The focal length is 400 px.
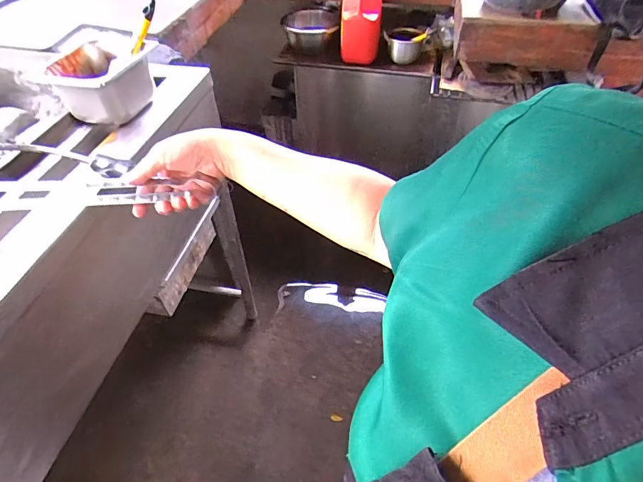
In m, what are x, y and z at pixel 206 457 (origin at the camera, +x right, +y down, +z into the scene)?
(-0.387, 0.729, 1.349)

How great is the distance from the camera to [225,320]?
1.70 m

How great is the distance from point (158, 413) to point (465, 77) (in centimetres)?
161.3

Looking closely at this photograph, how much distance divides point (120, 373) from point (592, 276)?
165.2 centimetres

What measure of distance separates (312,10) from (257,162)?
1.57 metres

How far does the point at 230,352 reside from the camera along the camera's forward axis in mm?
1623

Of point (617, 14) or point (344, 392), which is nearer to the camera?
point (617, 14)

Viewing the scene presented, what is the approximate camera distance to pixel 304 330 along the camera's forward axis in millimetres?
1673

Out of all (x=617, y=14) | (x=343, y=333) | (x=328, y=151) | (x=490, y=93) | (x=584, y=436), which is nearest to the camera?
(x=584, y=436)

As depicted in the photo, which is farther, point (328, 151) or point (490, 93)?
point (328, 151)

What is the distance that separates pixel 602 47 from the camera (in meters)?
1.05

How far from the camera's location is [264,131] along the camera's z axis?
96.09 inches

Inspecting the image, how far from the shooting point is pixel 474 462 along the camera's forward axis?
19.9 cm

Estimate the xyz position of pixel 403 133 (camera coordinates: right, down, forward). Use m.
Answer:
(0.346, -0.453, 1.686)

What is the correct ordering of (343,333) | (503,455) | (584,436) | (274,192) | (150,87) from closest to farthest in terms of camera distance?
(584,436) → (503,455) → (274,192) → (150,87) → (343,333)

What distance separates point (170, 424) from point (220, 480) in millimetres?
268

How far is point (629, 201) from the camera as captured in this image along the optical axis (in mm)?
167

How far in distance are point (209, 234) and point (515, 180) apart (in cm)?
103.2

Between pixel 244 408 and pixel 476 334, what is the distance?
139.0cm

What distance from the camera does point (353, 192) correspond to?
432 millimetres

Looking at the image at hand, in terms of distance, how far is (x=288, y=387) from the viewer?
149.0 centimetres

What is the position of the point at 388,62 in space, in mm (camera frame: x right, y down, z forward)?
(253, -679, 1522)

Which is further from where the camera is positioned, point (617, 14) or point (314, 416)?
point (314, 416)
